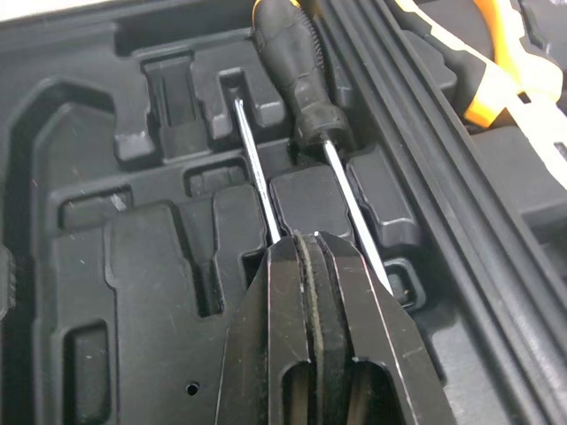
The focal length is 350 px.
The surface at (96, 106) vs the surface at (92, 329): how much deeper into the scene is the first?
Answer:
Something like 37 mm.
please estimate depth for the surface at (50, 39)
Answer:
144 mm or so.
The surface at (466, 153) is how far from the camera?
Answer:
It's about 102 mm away.
